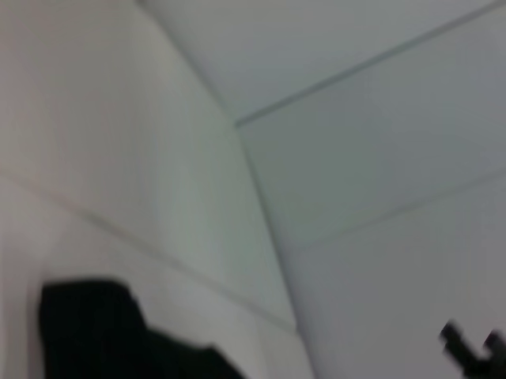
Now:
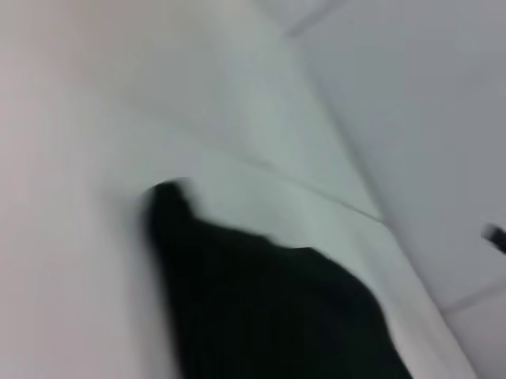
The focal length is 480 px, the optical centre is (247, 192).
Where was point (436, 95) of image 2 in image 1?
[361, 215]
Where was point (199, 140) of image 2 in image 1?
[90, 241]
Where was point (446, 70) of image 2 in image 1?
[373, 192]
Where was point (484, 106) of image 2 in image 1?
[403, 236]
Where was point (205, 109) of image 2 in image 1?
[110, 202]
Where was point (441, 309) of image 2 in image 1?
out of view
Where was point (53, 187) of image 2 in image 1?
out of view
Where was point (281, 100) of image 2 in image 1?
[206, 194]
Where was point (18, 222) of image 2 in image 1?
out of view
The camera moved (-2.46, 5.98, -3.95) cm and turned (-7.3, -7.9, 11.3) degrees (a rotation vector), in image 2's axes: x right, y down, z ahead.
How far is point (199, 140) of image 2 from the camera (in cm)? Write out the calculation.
Match in image 1: (90, 241)
Lens distortion: small
Without the rotation = (90, 241) rotated by (7.3, 7.9, -11.3) degrees = (167, 202)
Parallax in y = 202 - 140 = 62 px
Pixels from centre = 202 - 192 = 10 px
Depth = (focal length * move down - pixels from centre * move ahead) / parallax = (480 * 5.98 - 10 * (-3.95)) / 62 = (2870.4 - (-39.5)) / 62 = 2909.9 / 62 = 46.9 cm
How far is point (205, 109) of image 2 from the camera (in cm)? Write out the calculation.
Match in image 1: (110, 202)
Lens distortion: small
Without the rotation = (110, 202) rotated by (7.3, 7.9, -11.3) degrees = (177, 161)
Parallax in y = 161 - 109 = 52 px
Pixels from centre = 161 - 192 = -31 px
Depth = (focal length * move down - pixels from centre * move ahead) / parallax = (480 * 5.98 - (-31) * (-3.95)) / 52 = (2870.4 - 122.45) / 52 = 2747.95 / 52 = 52.8 cm
